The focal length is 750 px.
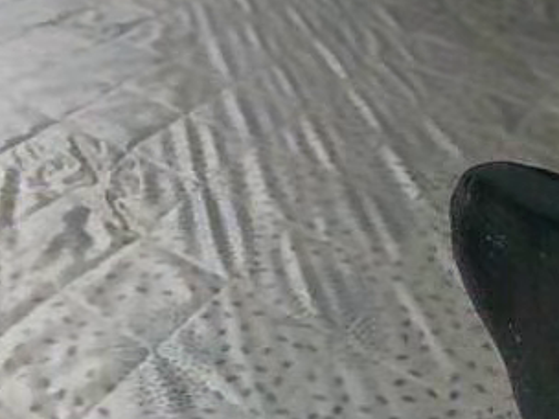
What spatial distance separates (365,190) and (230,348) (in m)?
0.244

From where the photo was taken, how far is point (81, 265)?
2.008 ft

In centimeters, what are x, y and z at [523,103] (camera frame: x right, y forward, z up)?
(28.2, 91.6, 12.6)

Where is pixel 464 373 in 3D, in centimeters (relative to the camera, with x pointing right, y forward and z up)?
(13.1, 57.8, -11.8)

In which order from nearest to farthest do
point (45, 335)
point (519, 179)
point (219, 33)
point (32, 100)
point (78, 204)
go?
point (519, 179)
point (45, 335)
point (78, 204)
point (32, 100)
point (219, 33)

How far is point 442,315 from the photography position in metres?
0.621

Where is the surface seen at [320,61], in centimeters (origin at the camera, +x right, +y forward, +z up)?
(5.0, 94.3, 18.6)

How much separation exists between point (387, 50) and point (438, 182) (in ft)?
0.930

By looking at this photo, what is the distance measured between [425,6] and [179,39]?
0.389m

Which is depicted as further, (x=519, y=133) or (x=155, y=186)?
(x=519, y=133)

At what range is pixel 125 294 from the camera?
0.592 meters

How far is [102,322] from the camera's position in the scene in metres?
0.567

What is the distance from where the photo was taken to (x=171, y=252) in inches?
25.10

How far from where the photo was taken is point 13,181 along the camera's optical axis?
0.688 m

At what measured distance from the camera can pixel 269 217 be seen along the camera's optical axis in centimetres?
68.9

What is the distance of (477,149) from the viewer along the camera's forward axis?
2.698 feet

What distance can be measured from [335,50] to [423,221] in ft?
1.110

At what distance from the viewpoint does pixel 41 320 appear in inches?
22.08

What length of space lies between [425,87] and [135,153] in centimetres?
37.5

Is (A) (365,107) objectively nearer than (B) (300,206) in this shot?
No

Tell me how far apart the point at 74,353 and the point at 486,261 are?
484 millimetres

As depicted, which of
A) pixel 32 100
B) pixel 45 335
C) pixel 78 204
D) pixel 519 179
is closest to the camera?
pixel 519 179

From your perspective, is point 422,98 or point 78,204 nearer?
point 78,204
